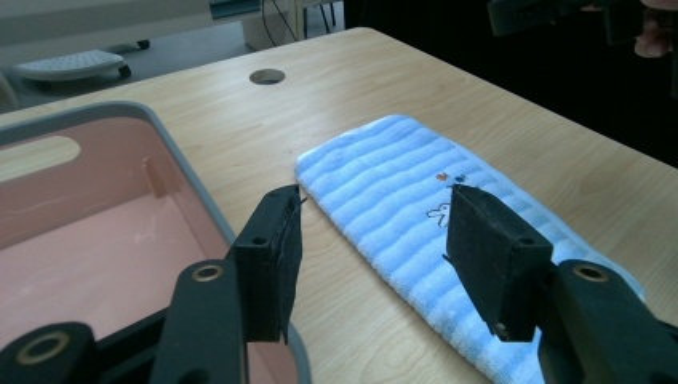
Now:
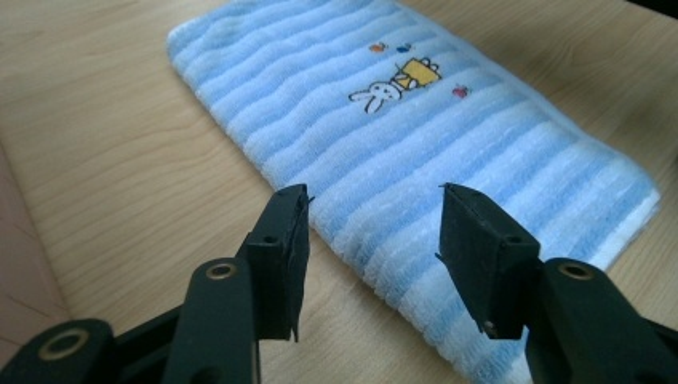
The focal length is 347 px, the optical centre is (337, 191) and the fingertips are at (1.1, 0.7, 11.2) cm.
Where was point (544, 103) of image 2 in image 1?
[561, 223]
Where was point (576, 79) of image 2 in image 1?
[584, 204]
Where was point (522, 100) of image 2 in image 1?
[546, 221]
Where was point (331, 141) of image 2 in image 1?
[420, 246]
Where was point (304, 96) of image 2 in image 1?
[397, 212]
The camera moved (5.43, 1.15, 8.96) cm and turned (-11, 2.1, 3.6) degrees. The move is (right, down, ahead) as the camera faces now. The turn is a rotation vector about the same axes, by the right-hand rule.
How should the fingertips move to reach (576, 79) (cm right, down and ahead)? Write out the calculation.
Match in image 1: (584, 204)
Lens distortion: small
With the camera's turn undone = (584, 204) rotated by (11, -2.1, -3.6) degrees = (567, 122)
Shift in y = 122 − 79 = 43 px
Pixels from centre = 122 − 191 = -69 px
Depth = (focal length × move down − pixels from centre × move ahead) ÷ shift = (347 × 1.15 − (-69) × 8.96) ÷ 43 = (399.05 − (-618.24)) ÷ 43 = 1017.29 ÷ 43 = 23.7 cm
Right of the camera ≈ 16.5 cm
Down from the camera ≈ -7.7 cm
From the fingertips = (right, down, depth) − fingertips = (16.5, -7.7, 23.7) − (1.1, 0.7, 11.2) = (15.4, -8.4, 12.5) cm
Between the fingers? no
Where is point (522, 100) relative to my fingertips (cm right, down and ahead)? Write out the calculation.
Match in image 1: (546, 221)
Lens distortion: small
With the camera's turn undone = (546, 221) rotated by (11, -2.1, -3.6) degrees = (529, 142)
Shift in y = 142 − 100 = 42 px
Pixels from centre = 142 − 191 = -49 px
Depth = (focal length × move down − pixels from centre × move ahead) ÷ shift = (347 × 1.15 − (-49) × 8.96) ÷ 42 = (399.05 − (-439.04)) ÷ 42 = 838.09 ÷ 42 = 20.0 cm
Right of the camera = (x − centre x) × depth ÷ focal length = (522 − 337) × 20.0 ÷ 347 = 10.7 cm
Down from the camera = (y − centre y) × depth ÷ focal length = (100 − 191) × 20.0 ÷ 347 = -5.2 cm
From the fingertips = (right, down, depth) − fingertips = (10.7, -5.2, 20.0) − (1.1, 0.7, 11.2) = (9.6, -5.9, 8.8) cm
Between the fingers? no
